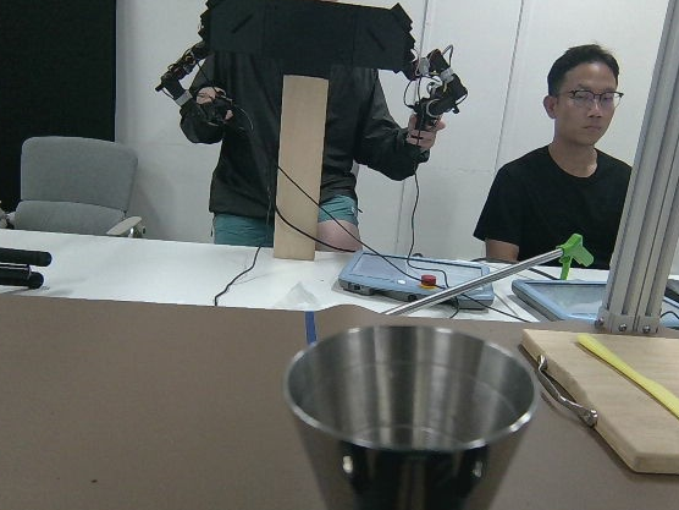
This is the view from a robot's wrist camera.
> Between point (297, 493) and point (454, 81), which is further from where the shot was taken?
point (454, 81)
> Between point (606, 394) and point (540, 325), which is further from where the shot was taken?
point (540, 325)
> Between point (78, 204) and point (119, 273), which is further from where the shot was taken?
point (78, 204)
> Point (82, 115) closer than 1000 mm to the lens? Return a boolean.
false
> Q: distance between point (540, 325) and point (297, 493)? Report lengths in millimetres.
approx. 432 mm
